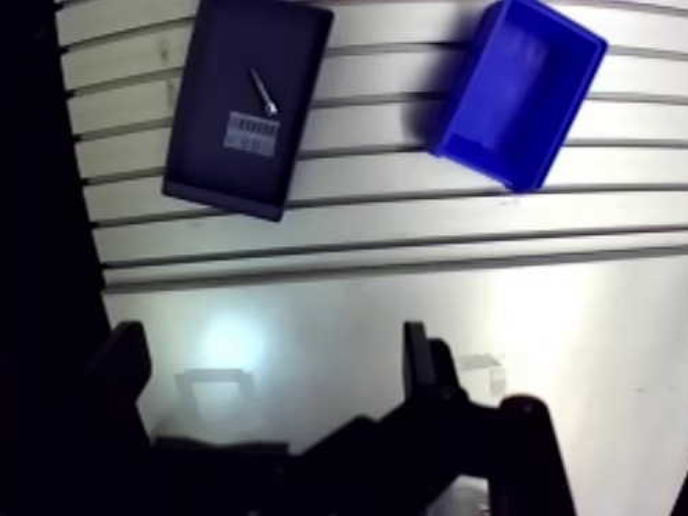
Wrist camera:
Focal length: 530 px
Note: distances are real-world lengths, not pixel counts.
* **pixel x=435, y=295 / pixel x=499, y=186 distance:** 134mm.
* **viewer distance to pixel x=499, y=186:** 527mm.
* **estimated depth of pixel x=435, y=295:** 560mm.
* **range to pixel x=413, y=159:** 519mm.
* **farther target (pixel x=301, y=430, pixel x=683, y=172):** Pixel x=301, y=430.
